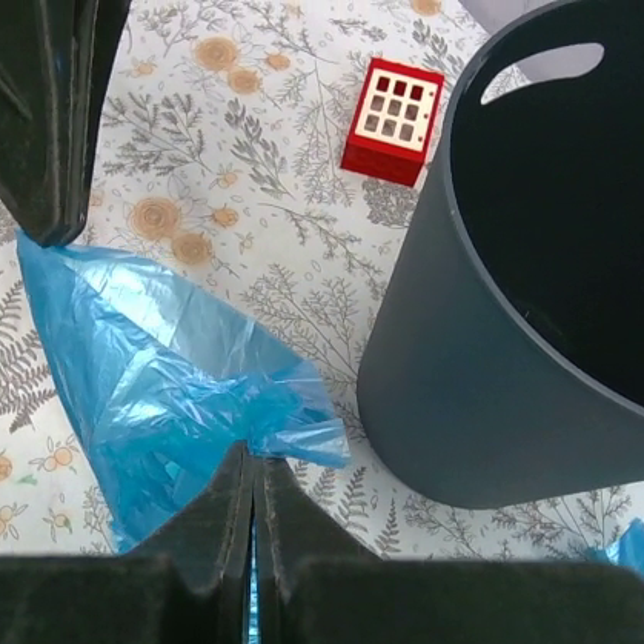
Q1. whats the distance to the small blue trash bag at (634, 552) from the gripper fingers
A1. ~34.2 cm

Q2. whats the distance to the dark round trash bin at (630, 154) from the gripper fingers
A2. ~28.0 cm

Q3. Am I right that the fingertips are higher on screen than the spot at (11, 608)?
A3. yes

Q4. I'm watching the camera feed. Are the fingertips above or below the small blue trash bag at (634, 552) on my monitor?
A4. above

